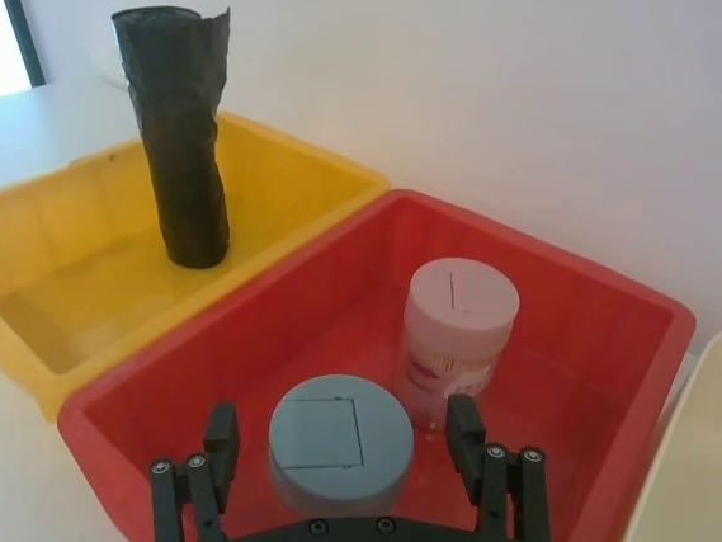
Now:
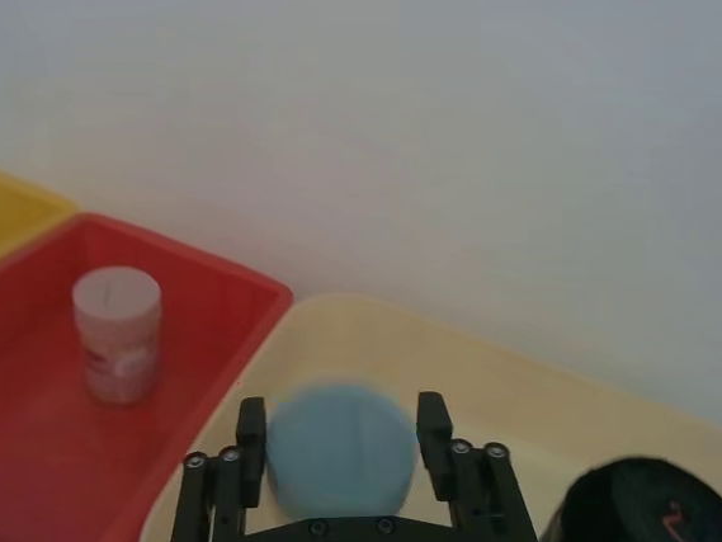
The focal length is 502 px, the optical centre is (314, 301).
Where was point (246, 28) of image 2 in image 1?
out of view
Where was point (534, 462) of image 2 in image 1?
out of view
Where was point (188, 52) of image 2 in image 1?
out of view
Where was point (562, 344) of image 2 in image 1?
out of view
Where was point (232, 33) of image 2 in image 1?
out of view
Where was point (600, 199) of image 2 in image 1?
out of view
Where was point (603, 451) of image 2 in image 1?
out of view
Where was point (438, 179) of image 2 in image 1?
out of view
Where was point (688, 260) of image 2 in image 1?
out of view
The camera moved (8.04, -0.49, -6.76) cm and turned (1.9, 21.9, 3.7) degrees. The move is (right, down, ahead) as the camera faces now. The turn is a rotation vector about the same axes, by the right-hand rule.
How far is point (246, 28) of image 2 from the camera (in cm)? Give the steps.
Same point in image 1: out of view, so can't triangulate
Estimated depth ≈ 32.3 cm
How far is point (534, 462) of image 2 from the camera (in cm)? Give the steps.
Same point in image 1: out of view, so can't triangulate
Estimated depth ≈ 36.4 cm
